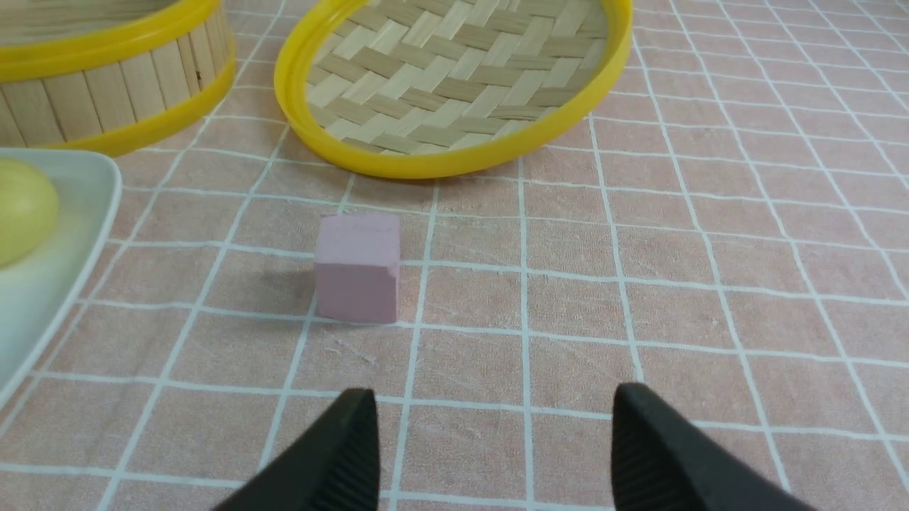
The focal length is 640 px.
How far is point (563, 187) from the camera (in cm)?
37.2
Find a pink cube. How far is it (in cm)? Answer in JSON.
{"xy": [358, 242], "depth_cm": 27.3}
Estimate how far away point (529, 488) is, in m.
0.233
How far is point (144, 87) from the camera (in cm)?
36.0
